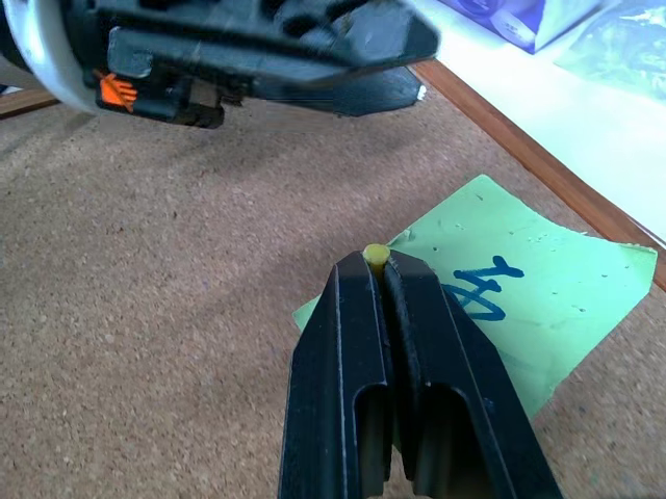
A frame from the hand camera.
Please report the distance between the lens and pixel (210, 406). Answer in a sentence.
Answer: Seen from the camera, pixel (210, 406) lies at a depth of 14.7 cm.
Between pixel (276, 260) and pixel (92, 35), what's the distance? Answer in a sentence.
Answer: The Euclidean distance from pixel (276, 260) to pixel (92, 35) measures 10.5 cm.
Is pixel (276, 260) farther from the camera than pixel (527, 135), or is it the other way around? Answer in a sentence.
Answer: In terms of distance to the camera, between pixel (276, 260) and pixel (527, 135) the larger belongs to pixel (527, 135).
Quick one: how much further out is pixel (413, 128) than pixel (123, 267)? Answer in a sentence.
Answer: Pixel (413, 128) is more remote from the camera than pixel (123, 267) by 5.5 cm.
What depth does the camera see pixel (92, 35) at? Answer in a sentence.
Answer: Relative to the camera, pixel (92, 35) sits at a depth of 10.5 cm.
